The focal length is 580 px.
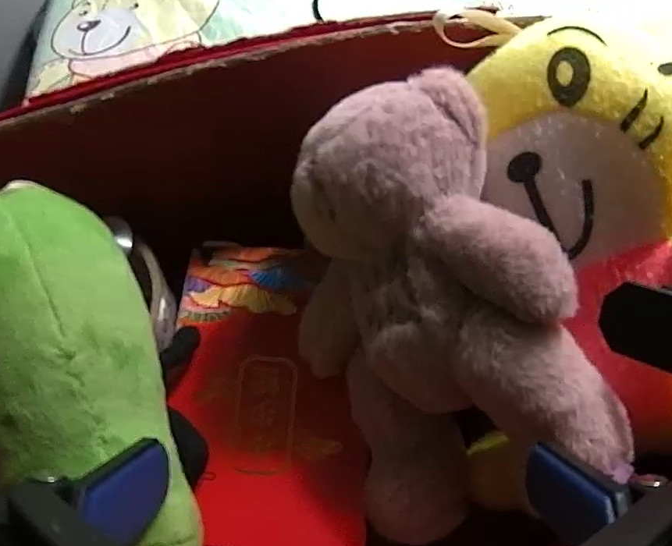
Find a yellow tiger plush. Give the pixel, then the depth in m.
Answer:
[608, 130], 0.164 m

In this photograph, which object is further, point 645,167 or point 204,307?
point 204,307

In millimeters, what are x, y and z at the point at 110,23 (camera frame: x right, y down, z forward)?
(-187, -208, 425)

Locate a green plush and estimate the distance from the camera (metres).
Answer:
[30, 333], 0.137 metres

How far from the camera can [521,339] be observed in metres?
0.16

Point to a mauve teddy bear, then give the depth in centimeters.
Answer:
(412, 271), 17.0 centimeters

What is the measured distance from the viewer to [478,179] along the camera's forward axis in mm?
183

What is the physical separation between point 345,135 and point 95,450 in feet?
0.38

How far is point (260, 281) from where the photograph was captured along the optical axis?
242 millimetres

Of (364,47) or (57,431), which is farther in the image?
(364,47)

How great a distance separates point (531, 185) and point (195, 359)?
0.461ft

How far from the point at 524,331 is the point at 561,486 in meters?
0.06

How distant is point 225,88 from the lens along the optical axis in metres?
0.20

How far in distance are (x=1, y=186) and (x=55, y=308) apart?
3.46 inches

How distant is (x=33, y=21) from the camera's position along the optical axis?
20.83 inches

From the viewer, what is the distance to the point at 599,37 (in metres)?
0.17

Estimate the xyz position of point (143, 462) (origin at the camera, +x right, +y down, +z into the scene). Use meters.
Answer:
(-0.044, 0.043, 0.123)

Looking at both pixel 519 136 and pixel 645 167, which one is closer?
pixel 645 167

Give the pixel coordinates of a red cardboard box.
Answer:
(179, 74)

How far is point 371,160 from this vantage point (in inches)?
6.56

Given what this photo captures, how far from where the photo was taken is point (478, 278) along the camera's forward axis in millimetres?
160
